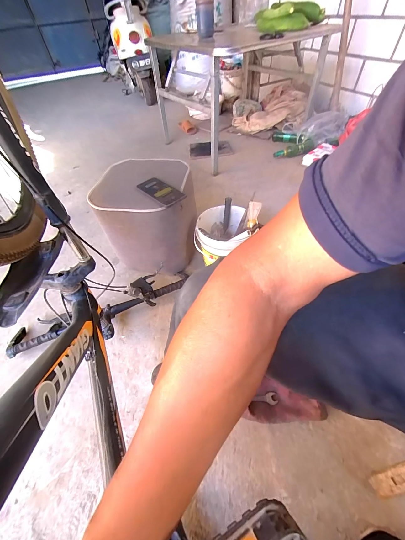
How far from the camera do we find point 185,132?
1.760 meters

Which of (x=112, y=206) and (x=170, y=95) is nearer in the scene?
(x=112, y=206)

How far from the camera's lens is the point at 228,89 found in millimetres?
2001

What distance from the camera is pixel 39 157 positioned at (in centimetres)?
150.0

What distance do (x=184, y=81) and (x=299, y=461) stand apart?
275.8cm

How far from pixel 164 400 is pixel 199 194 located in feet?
3.976

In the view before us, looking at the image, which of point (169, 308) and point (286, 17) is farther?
point (286, 17)

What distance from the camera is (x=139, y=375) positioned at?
0.662m

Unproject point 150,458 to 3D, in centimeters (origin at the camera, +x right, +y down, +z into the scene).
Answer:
(-3.4, 12.4, 15.2)

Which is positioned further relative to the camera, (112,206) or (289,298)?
(112,206)

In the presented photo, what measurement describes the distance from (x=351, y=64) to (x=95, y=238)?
1.721m

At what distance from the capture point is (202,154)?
5.001ft

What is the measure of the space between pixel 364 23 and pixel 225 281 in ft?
5.986

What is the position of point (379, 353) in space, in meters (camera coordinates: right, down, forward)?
(0.215, 0.102, 0.281)

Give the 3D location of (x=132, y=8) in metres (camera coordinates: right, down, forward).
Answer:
(-0.456, -1.693, 1.497)

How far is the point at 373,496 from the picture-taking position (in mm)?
481

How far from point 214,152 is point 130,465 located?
53.84 inches

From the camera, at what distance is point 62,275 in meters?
0.537

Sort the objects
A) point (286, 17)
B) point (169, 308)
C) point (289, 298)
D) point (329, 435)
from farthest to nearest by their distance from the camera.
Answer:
point (286, 17) → point (169, 308) → point (329, 435) → point (289, 298)

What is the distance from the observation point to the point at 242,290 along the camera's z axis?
165 mm

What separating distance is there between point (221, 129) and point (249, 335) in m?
2.005

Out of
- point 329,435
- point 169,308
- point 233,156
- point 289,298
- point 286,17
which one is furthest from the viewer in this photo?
point 233,156

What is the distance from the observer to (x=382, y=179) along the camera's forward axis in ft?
0.396
